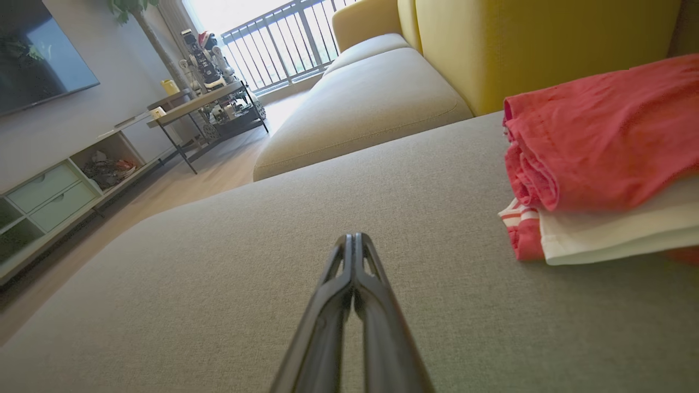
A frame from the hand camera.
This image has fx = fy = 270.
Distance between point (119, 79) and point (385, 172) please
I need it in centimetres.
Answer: 348.8 centimetres
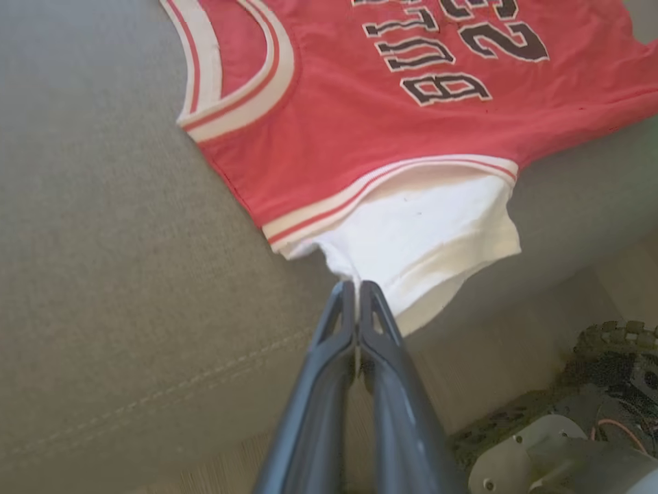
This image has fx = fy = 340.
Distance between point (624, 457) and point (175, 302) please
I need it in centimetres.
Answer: 38.4 centimetres
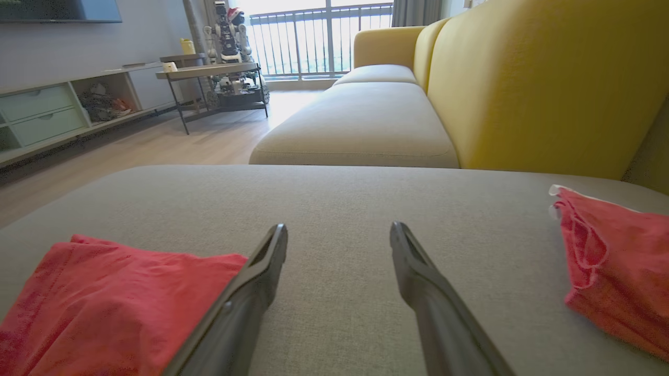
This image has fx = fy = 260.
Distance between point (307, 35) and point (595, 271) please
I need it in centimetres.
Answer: 429.4 centimetres
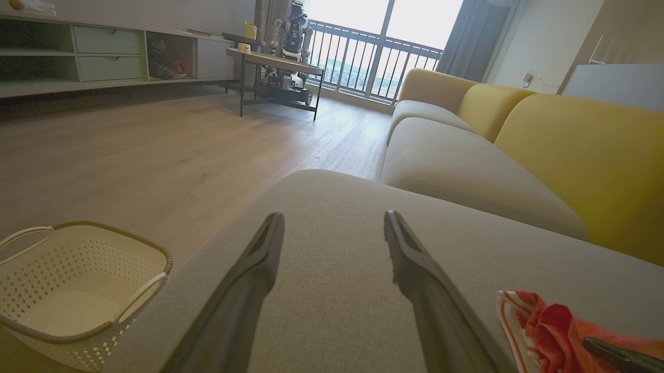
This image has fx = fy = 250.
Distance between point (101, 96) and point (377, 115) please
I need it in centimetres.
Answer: 287.6 centimetres
